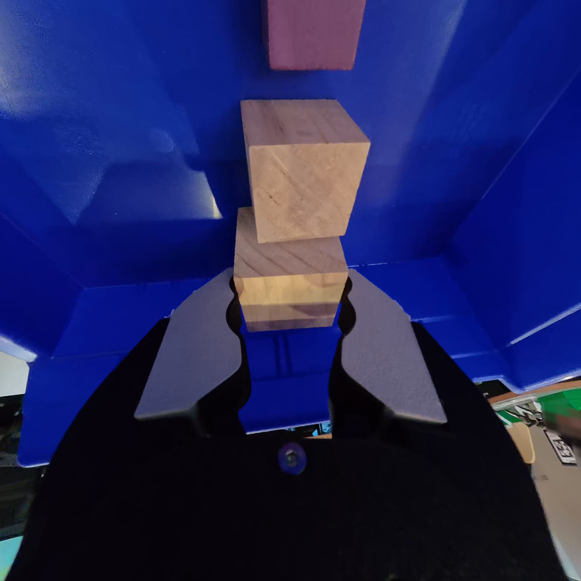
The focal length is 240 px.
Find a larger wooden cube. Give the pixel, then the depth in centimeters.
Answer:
(301, 176), 8.3 centimeters

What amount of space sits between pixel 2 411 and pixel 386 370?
3061mm

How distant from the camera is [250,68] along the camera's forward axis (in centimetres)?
8.8

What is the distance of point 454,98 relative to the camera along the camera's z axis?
4.11 inches

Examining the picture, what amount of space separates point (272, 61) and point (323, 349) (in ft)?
0.439

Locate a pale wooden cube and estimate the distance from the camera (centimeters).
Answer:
(289, 292), 11.4 centimeters

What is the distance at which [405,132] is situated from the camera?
0.113 metres

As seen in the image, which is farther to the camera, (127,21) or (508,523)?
(127,21)

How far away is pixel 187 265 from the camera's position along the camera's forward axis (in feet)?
0.536

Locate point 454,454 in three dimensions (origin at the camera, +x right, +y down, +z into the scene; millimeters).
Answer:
(36, 36, 54)

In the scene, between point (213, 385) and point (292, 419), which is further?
point (292, 419)

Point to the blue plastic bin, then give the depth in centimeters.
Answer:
[110, 157], 10.5 centimeters

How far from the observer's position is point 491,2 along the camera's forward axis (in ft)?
0.271

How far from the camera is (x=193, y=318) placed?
9.0 centimetres

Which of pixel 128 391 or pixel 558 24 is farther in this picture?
pixel 558 24

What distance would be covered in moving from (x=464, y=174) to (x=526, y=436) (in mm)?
2277

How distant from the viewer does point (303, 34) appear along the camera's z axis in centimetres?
6.4

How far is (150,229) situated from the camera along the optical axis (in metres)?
0.137

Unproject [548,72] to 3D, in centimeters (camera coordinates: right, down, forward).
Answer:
(10.7, -9.0, 10.1)

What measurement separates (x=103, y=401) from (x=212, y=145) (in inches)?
4.03
